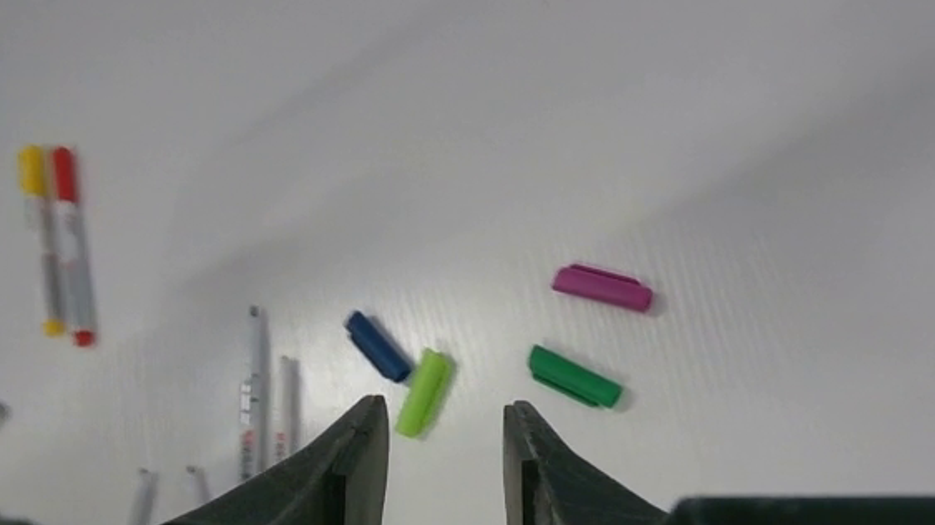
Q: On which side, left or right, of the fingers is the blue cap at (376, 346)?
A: I'm going with left.
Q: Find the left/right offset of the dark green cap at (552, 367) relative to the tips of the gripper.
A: 3.8 cm to the right.
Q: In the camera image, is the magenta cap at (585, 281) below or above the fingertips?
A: The magenta cap at (585, 281) appears above the fingertips in the camera image.
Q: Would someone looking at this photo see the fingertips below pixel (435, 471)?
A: No.
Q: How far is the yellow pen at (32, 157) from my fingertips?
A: It measures 43.8 cm.
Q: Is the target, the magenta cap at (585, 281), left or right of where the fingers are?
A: Right, no doubt.
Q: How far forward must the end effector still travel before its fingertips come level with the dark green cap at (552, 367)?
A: 8.5 cm or so.
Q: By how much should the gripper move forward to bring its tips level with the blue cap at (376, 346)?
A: About 11.3 cm.
